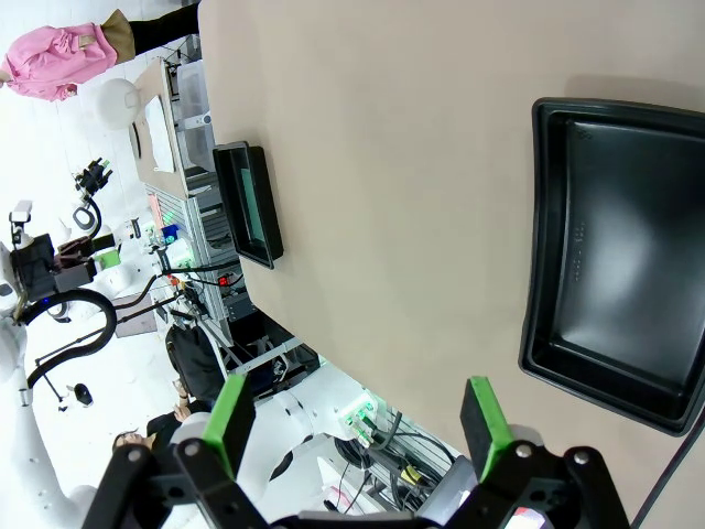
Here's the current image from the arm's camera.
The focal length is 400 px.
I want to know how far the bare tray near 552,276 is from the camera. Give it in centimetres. Roughly 24.2 centimetres
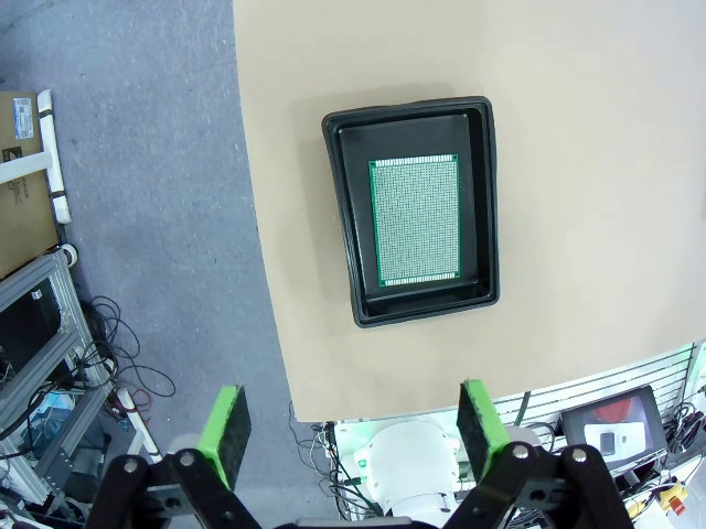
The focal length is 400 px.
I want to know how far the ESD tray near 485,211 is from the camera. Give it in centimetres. Roughly 33.6 centimetres
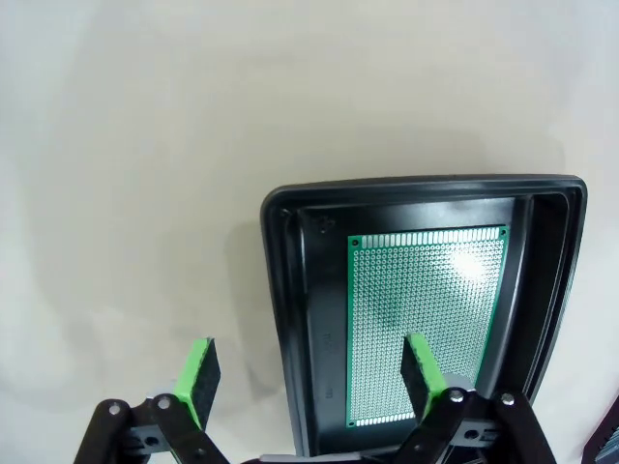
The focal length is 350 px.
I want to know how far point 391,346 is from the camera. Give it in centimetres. Roughly 16.7 centimetres
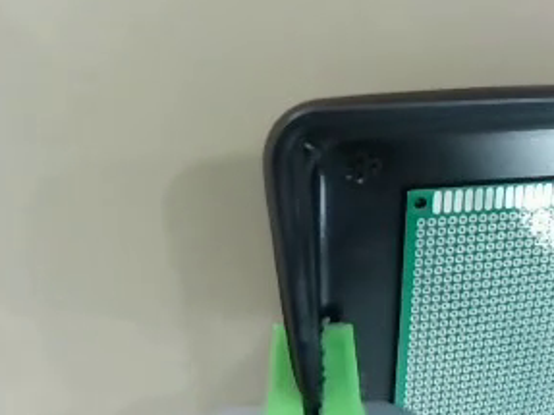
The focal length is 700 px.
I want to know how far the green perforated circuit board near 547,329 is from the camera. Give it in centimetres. Roughly 17.2 centimetres
